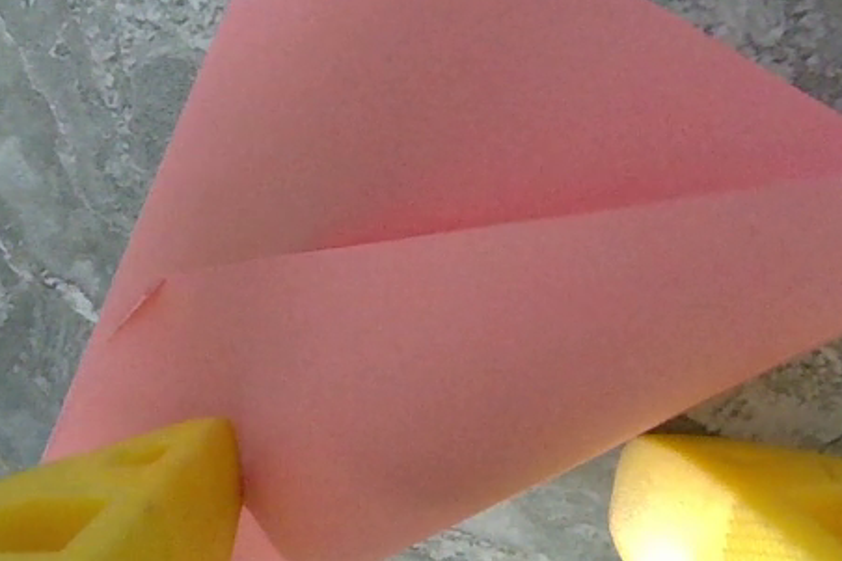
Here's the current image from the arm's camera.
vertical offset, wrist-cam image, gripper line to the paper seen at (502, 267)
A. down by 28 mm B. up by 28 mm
B
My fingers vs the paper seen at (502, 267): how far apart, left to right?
Right by 5 mm
